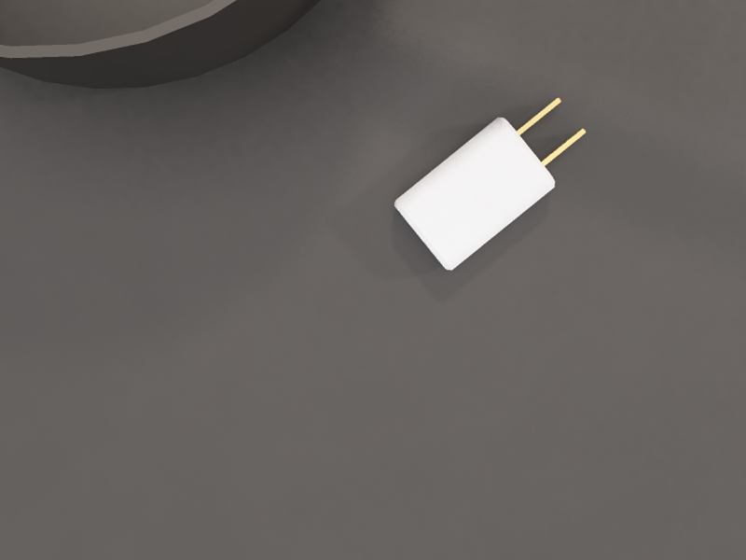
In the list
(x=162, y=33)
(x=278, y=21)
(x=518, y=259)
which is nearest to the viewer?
(x=162, y=33)

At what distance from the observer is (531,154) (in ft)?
1.590

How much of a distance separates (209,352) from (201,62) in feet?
0.319

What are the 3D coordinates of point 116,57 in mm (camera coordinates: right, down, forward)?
(-68, -59, 406)

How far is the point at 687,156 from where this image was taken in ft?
1.649

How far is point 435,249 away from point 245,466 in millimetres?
97

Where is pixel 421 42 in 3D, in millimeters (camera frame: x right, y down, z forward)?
(16, -78, 501)

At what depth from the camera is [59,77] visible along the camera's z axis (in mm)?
459

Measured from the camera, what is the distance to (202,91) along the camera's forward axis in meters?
0.502

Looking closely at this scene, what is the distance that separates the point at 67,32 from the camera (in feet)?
1.632

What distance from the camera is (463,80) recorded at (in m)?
0.502

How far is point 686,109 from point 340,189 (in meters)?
0.117

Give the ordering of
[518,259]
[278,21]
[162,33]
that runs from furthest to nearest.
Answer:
[518,259] > [278,21] > [162,33]

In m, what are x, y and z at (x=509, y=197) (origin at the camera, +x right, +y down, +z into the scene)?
(0.043, -0.026, 0.485)

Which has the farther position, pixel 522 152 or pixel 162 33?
pixel 522 152

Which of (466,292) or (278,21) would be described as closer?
(278,21)

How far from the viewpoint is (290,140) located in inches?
19.78

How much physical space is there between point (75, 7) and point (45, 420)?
136 millimetres

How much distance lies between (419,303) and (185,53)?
0.121 meters

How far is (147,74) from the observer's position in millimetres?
463

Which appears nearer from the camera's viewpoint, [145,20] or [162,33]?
[162,33]

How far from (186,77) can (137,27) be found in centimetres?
2.3

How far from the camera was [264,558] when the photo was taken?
1.663 ft
